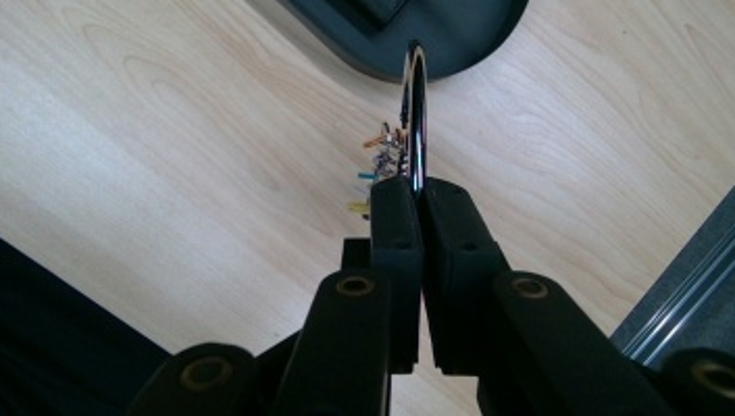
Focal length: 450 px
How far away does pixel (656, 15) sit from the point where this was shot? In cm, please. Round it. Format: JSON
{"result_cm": 33}
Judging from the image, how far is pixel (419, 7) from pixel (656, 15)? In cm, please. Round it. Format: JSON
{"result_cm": 18}
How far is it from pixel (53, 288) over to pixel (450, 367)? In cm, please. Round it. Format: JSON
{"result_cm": 31}
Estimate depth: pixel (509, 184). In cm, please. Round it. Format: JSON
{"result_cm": 33}
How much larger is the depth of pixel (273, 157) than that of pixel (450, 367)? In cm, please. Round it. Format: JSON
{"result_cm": 22}
